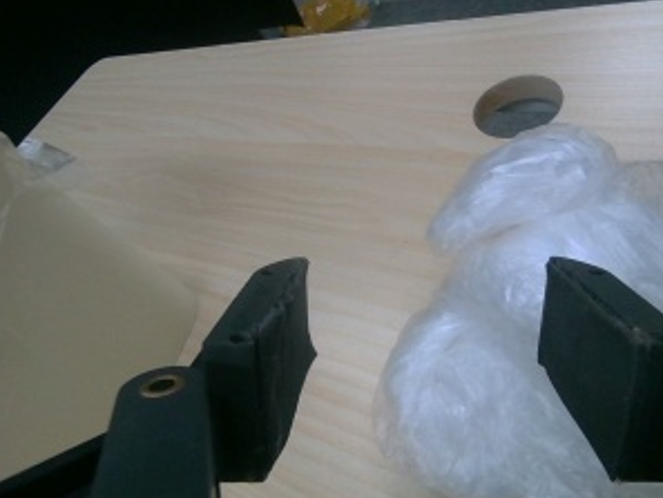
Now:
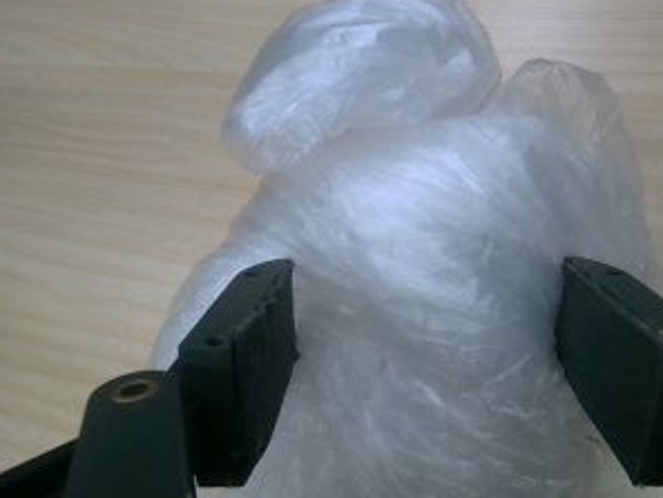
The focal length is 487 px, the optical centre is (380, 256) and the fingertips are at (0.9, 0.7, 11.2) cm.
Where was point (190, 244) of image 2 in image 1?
[385, 289]
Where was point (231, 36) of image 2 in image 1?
[408, 118]
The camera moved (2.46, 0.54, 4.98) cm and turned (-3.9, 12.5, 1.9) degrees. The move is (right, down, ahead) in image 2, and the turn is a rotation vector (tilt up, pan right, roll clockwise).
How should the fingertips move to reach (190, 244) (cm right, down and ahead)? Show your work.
Same point in image 1: (385, 289)
Lens distortion: small
Without the rotation = (385, 289) rotated by (3.9, -12.5, -1.9) degrees = (278, 258)
Disparity in x = 278 - 190 = 88 px
Pixels from centre = 278 - 380 = -102 px
Depth = (focal length × move right - pixels from centre × move ahead) / disparity = (487 × 2.46 - (-102) × 4.98) / 88 = (1198.02 - (-507.96)) / 88 = 1705.98 / 88 = 19.4 cm
Right of the camera = (x - centre x) × depth / focal length = (190 - 380) × 19.4 / 487 = -7.6 cm
Down from the camera = (y - centre y) × depth / focal length = (244 - 256) × 19.4 / 487 = -0.5 cm
From the fingertips = (right, down, depth) - fingertips = (-7.6, -0.5, 19.4) - (0.9, 0.7, 11.2) = (-8.5, -1.2, 8.2) cm
Between the fingers? no
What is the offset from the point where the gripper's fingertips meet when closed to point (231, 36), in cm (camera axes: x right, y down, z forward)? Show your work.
Same point in image 1: (408, 118)
Lens distortion: small
Without the rotation = (408, 118) rotated by (3.9, -12.5, -1.9) degrees = (295, 80)
Disparity in x = 295 - 231 = 64 px
Pixels from centre = 295 - 380 = -85 px
Depth = (focal length × move right - pixels from centre × move ahead) / disparity = (487 × 2.46 - (-85) × 4.98) / 64 = (1198.02 - (-423.3)) / 64 = 1621.32 / 64 = 25.3 cm
Right of the camera = (x - centre x) × depth / focal length = (231 - 380) × 25.3 / 487 = -7.7 cm
Down from the camera = (y - centre y) × depth / focal length = (36 - 256) × 25.3 / 487 = -11.4 cm
From the fingertips = (right, down, depth) - fingertips = (-7.7, -11.4, 25.3) - (0.9, 0.7, 11.2) = (-8.6, -12.1, 14.1) cm
Between the fingers? no
